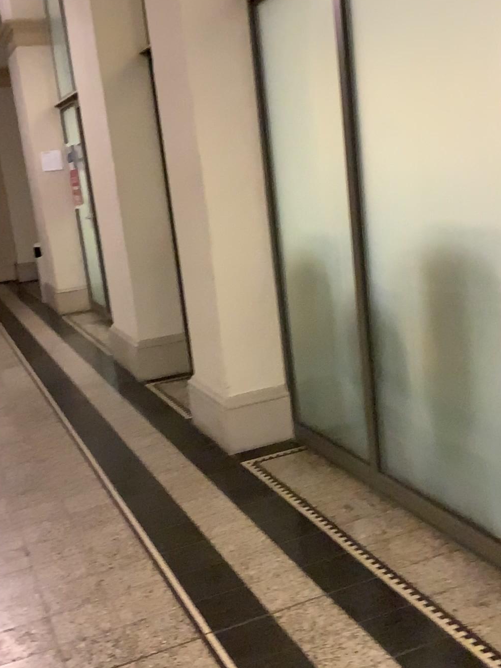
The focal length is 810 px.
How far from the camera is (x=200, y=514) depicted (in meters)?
3.38

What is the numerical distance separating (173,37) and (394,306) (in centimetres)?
172

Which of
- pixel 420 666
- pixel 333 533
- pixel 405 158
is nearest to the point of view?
pixel 420 666

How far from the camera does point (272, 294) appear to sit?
161 inches

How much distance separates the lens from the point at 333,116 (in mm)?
3183

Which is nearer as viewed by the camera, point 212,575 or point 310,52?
point 212,575

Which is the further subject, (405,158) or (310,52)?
(310,52)

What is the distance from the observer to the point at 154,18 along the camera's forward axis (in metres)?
3.94

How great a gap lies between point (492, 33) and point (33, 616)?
234cm

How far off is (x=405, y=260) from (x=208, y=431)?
1.61 meters

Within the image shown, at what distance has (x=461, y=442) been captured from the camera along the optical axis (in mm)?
2813

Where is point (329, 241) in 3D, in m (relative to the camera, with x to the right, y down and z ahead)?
(0.34, -0.40, 3.50)

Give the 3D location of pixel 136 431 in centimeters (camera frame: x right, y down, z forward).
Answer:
(-64, 54, 452)

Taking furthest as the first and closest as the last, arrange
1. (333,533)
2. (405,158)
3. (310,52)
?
(310,52), (333,533), (405,158)

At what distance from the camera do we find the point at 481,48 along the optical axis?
2355 millimetres

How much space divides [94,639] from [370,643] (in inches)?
34.0

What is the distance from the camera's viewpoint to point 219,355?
4.03m

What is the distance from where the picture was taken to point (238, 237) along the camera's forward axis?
3920 millimetres

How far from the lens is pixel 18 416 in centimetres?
501

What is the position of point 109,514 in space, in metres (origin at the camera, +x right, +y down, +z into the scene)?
(-0.60, 0.77, 3.47)

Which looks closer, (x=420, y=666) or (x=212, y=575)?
(x=420, y=666)

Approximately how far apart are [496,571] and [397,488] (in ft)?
2.31

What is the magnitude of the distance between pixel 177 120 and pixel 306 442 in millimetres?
1725
